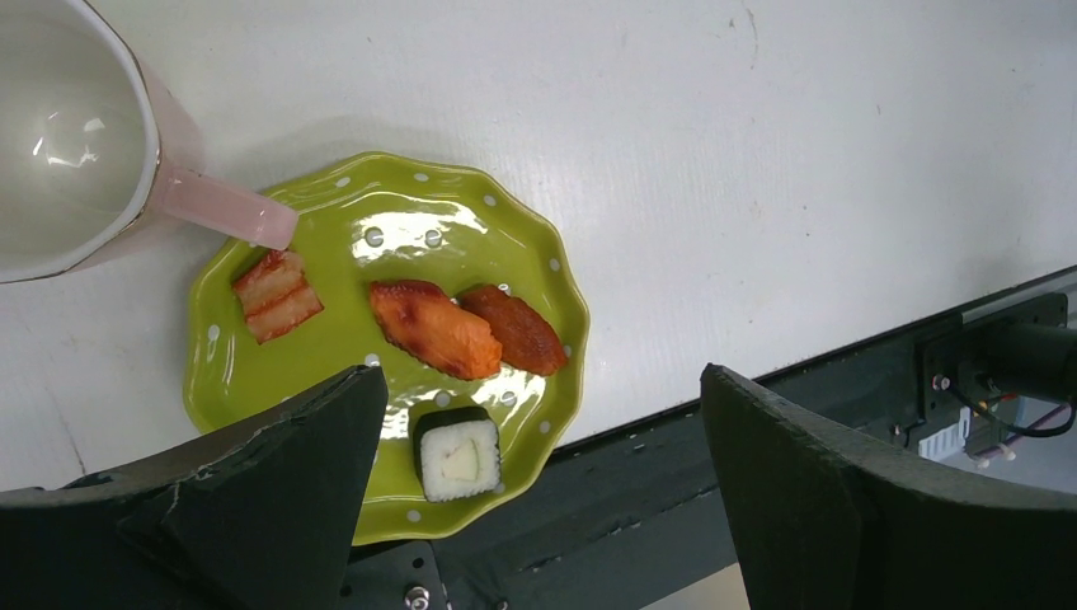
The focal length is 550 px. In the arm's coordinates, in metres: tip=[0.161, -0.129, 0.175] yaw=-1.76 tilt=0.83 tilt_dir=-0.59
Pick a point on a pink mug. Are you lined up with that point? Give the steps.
Pink mug: pixel (102, 164)
Spot straight below the gripper: (441, 318)
Gap right in the picture ≈ -0.136 m
Gap up in the picture ≈ 0.070 m
Picture right, in the arm's axes = (cos(yaw), sin(yaw)) = (cos(-1.76), sin(-1.76)) = (-0.188, -0.982)
Picture up, in the arm's axes = (-sin(yaw), cos(yaw)) = (0.982, -0.188)
Move = gap right · picture right + gap up · picture up = -0.136 · (-0.188, -0.982) + 0.070 · (0.982, -0.188) = (0.094, 0.120) m
New position = tip + move = (0.161, -0.129) + (0.094, 0.120) = (0.255, -0.009) m
Length of the move = √(0.094² + 0.120²) = 0.152 m
Lined up (within 0.02 m)? 0.152 ≥ 0.02, so no
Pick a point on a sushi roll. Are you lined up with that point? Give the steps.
Sushi roll: pixel (457, 454)
Spot straight below the gripper: (441, 318)
Gap right in the picture ≈ 0.006 m
Gap up in the picture ≈ -0.070 m
Picture right, in the arm's axes = (cos(yaw), sin(yaw)) = (cos(-1.76), sin(-1.76)) = (-0.188, -0.982)
Picture up, in the arm's axes = (-sin(yaw), cos(yaw)) = (0.982, -0.188)
Move = gap right · picture right + gap up · picture up = 0.006 · (-0.188, -0.982) + (-0.070) · (0.982, -0.188) = (-0.070, 0.007) m
New position = tip + move = (0.161, -0.129) + (-0.070, 0.007) = (0.091, -0.122) m
Length of the move = √((-0.070)² + 0.007²) = 0.070 m
Lined up (within 0.02 m)? 0.070 ≥ 0.02, so no
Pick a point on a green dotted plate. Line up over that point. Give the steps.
Green dotted plate: pixel (409, 219)
Spot straight below the gripper: (441, 318)
Gap right in the picture ≈ -0.010 m
Gap up in the picture ≈ 0.048 m
Picture right, in the arm's axes = (cos(yaw), sin(yaw)) = (cos(-1.76), sin(-1.76)) = (-0.188, -0.982)
Picture up, in the arm's axes = (-sin(yaw), cos(yaw)) = (0.982, -0.188)
Move = gap right · picture right + gap up · picture up = -0.010 · (-0.188, -0.982) + 0.048 · (0.982, -0.188) = (0.049, 0.001) m
New position = tip + move = (0.161, -0.129) + (0.049, 0.001) = (0.210, -0.128) m
Length of the move = √(0.049² + 0.001²) = 0.049 m
Lined up already (within 0.02 m)? 0.049 ≥ 0.02, so no
